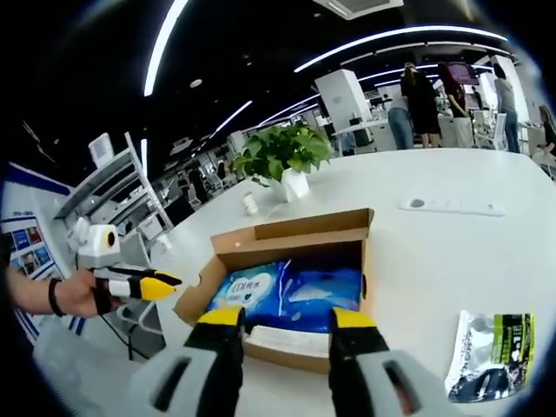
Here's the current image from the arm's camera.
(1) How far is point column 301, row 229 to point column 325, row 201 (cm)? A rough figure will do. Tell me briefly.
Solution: Somewhere around 21 centimeters.
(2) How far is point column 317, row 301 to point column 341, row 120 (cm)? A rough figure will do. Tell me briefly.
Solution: Somewhere around 583 centimeters.
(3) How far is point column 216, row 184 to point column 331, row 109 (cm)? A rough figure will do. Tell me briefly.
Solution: Somewhere around 435 centimeters.
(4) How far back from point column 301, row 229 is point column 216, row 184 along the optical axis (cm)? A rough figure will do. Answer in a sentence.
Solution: Point column 216, row 184 is farther by 509 centimeters.
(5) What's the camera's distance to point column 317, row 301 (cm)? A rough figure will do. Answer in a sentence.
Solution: It's 20 centimeters away.
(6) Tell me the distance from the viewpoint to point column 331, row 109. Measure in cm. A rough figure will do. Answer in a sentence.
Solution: The depth is 473 centimeters.
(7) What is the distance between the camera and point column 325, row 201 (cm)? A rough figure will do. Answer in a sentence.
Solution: Its depth is about 59 centimeters.
